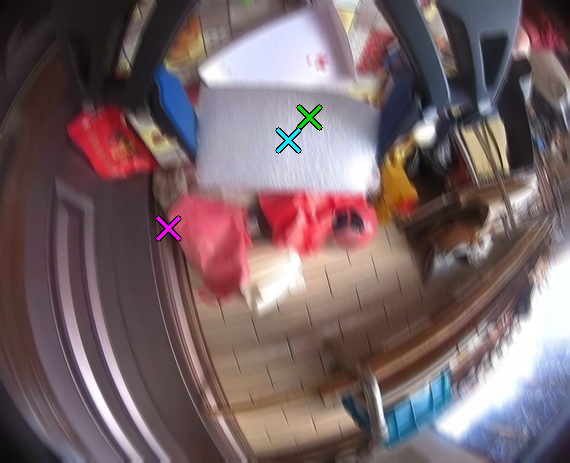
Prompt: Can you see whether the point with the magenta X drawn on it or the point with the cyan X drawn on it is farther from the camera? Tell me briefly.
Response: It would be the point with the magenta X drawn on it.

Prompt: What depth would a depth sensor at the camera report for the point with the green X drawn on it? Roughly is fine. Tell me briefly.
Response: About 0.10 meters from the camera.

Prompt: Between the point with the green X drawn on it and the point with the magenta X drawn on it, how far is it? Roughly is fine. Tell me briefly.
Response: I get 0.87 meters.

